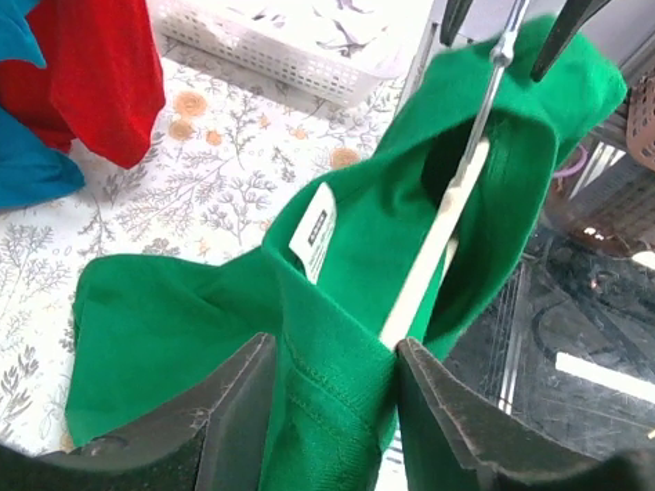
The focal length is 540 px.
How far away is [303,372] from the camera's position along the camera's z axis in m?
0.139

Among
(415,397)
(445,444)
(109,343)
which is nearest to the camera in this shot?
(445,444)

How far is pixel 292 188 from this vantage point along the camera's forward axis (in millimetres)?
657

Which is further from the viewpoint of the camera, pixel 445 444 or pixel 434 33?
pixel 434 33

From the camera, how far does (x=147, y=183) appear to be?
619 mm

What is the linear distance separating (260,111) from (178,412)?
643 millimetres

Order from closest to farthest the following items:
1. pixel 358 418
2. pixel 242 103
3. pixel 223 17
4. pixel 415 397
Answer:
pixel 415 397, pixel 358 418, pixel 223 17, pixel 242 103

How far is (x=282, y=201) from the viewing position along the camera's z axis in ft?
2.121

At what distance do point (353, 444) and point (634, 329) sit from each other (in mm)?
677

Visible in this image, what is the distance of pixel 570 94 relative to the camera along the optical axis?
8.54 inches

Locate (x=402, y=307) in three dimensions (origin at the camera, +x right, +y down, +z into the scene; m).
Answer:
(0.022, 0.018, 0.158)

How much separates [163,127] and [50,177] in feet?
0.468

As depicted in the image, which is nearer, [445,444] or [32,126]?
[445,444]

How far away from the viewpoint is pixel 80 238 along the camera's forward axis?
0.573 metres

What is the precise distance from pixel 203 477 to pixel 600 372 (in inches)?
26.80

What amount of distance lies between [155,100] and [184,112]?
146mm

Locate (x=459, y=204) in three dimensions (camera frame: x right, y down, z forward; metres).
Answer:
(0.046, -0.014, 0.187)

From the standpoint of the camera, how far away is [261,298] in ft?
1.678

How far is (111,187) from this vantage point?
60.7 cm

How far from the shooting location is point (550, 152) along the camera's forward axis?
0.638 ft

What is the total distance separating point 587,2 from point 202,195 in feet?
1.636

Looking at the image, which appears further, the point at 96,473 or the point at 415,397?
the point at 415,397

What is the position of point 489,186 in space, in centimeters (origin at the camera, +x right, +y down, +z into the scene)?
(6.4, -2.3, 21.0)
